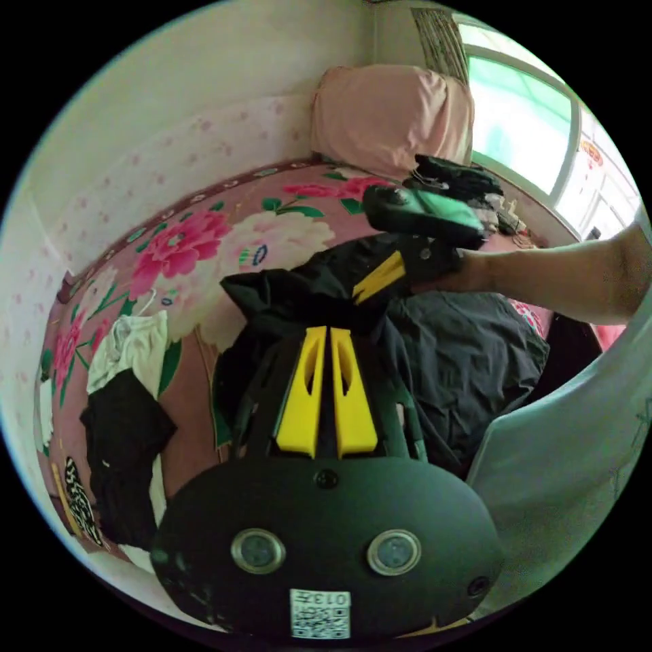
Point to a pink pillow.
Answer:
(390,115)

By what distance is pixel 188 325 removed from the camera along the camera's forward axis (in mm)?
484

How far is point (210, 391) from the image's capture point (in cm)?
37.0

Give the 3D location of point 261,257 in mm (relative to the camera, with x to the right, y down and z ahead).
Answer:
(-241, -265, 627)

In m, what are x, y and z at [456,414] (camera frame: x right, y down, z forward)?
(0.271, 0.176, 0.331)

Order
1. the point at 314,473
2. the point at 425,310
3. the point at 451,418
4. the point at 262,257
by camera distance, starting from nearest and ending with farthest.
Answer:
the point at 314,473 < the point at 451,418 < the point at 425,310 < the point at 262,257

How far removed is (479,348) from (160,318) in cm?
92.6

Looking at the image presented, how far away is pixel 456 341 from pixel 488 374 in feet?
0.404

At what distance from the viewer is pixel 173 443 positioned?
1.049ft

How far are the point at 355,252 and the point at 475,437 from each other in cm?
59.6

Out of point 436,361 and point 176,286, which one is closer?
point 436,361

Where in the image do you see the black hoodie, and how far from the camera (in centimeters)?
(435,346), 40.4 centimeters

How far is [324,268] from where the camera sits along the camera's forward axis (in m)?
0.526

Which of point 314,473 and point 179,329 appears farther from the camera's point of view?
point 179,329

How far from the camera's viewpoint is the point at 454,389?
352 millimetres

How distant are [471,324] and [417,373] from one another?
0.731 feet

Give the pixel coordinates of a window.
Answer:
(523, 115)

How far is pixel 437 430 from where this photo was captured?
31.9 cm

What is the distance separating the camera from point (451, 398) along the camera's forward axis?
344mm

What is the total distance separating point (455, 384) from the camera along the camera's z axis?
35.7cm
